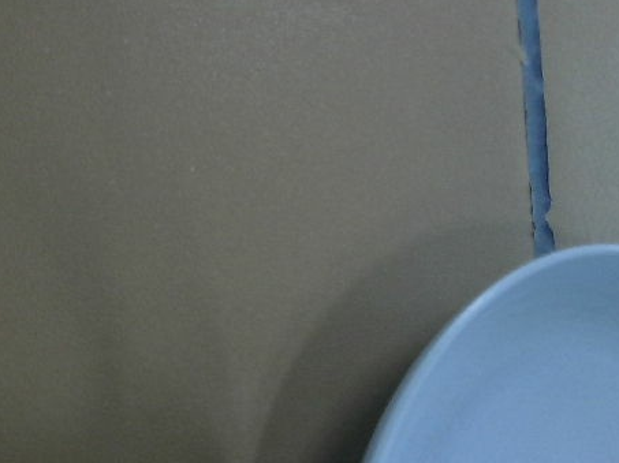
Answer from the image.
Question: Now determine: the surface at 10,317 or the surface at 551,346, which is farther from the camera?
A. the surface at 551,346 B. the surface at 10,317
Answer: A. the surface at 551,346

Question: Now determine: the surface at 517,60 or the surface at 12,313, which is farther from the camera?
A. the surface at 517,60 B. the surface at 12,313
Answer: A. the surface at 517,60

Question: Now determine: the surface at 127,306 or the surface at 340,191, which is farther from the camera?
A. the surface at 127,306 B. the surface at 340,191
Answer: B. the surface at 340,191

